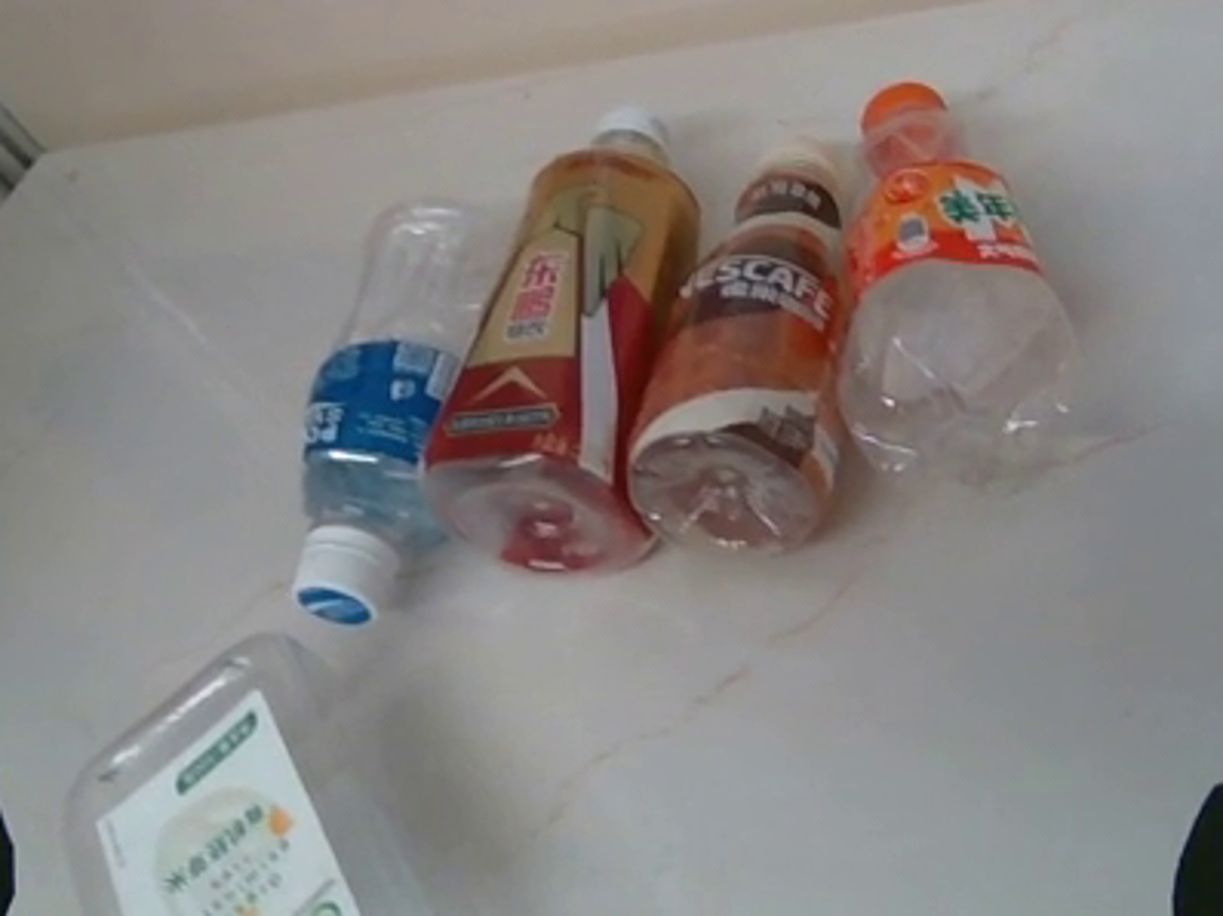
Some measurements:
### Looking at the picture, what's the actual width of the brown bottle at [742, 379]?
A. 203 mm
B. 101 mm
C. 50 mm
C

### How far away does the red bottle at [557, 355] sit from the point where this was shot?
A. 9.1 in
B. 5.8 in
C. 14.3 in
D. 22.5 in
C

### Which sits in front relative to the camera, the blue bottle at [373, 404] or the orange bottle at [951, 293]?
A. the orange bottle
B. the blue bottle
A

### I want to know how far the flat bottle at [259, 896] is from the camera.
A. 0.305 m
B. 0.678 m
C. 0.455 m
A

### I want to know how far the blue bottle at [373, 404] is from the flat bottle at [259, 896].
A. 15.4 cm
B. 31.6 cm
A

